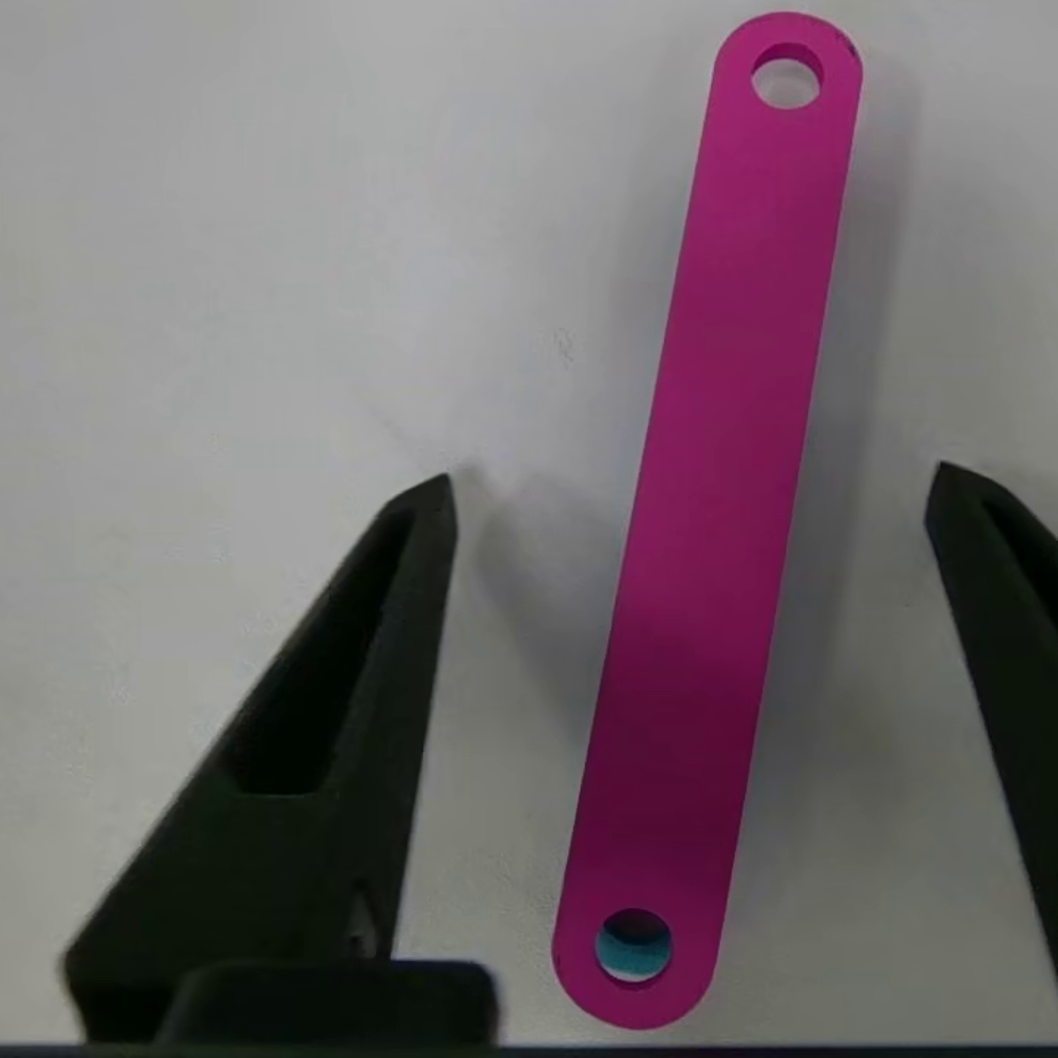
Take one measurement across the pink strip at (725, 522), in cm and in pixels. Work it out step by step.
Real size ≈ 2.0 cm
Endpoints: (635, 506), (789, 534)
Size in pixels = √((789 − 635)² + (534 − 506)²) = 157 px
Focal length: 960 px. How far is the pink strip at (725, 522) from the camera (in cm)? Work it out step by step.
Distance from the camera = focal length × real size ÷ size in pixels = 960 × 2.0 ÷ 157 = 12.2 cm
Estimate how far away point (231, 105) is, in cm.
14.7
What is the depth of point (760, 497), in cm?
12.1
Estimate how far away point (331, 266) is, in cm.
14.3
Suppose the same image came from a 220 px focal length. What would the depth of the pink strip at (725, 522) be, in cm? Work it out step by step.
Distance from the camera = focal length × real size ÷ size in pixels = 220 × 2.0 ÷ 157 = 2.8 cm
